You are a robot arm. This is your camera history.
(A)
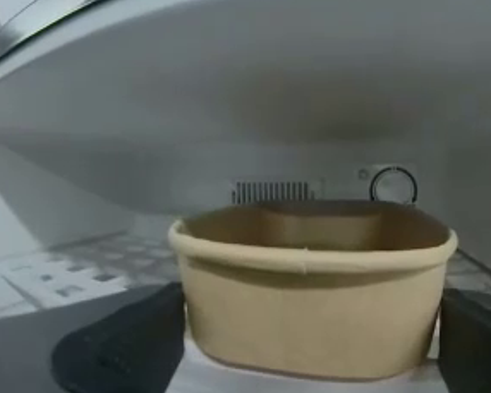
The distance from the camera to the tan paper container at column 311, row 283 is 64 mm.
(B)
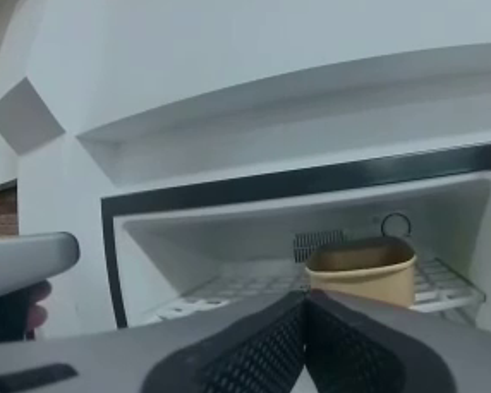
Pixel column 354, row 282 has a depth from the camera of 204 mm.
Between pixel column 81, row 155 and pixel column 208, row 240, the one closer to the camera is pixel column 208, row 240.
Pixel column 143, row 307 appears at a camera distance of 297 mm.
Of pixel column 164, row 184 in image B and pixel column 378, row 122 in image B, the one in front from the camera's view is pixel column 378, row 122 in image B.
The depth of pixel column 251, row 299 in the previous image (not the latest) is 72 mm.
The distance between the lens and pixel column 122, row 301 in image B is 283 mm.
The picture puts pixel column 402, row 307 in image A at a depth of 58 mm.
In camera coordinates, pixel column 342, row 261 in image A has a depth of 61 mm.
